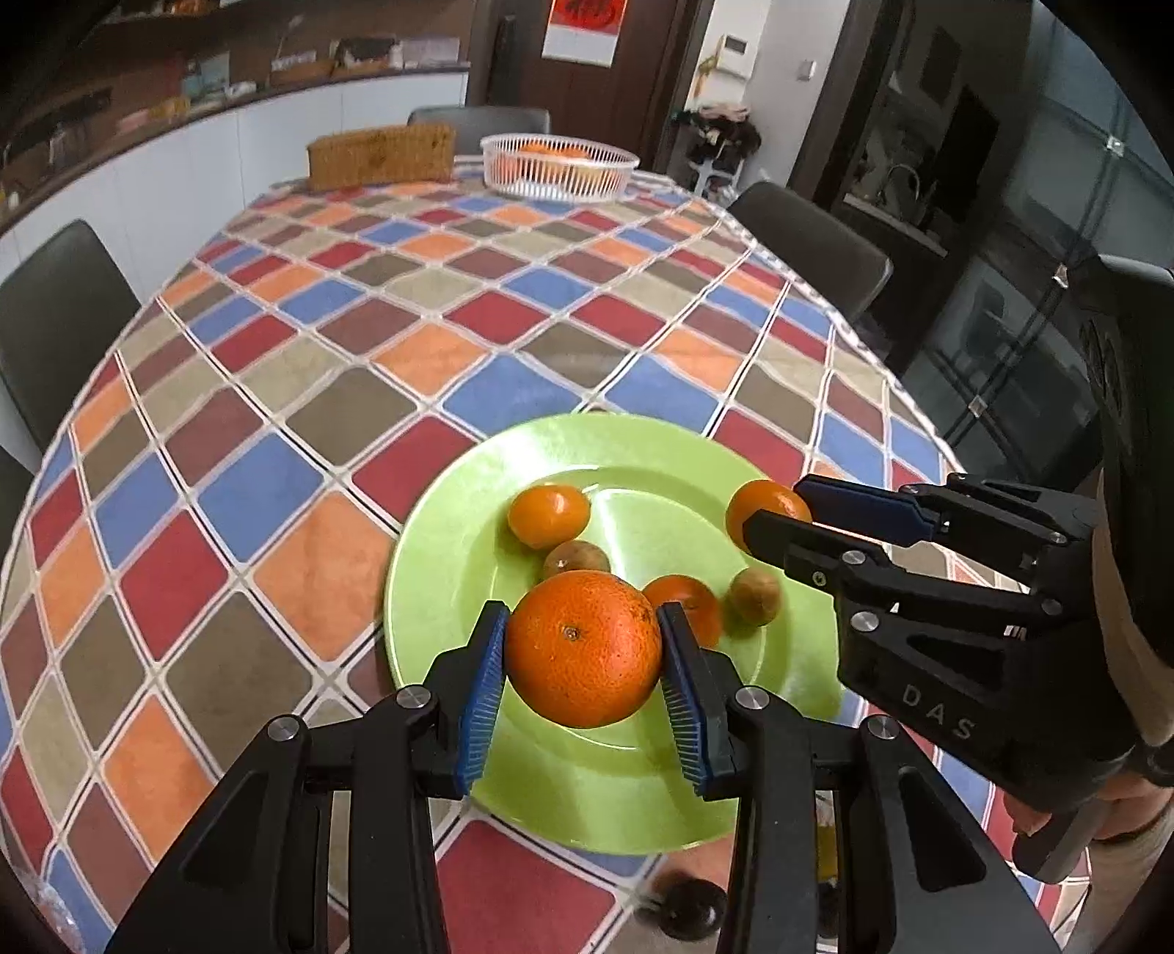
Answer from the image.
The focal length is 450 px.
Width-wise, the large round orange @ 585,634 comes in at 3.7 centimeters.
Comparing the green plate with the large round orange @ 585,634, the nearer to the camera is the large round orange.
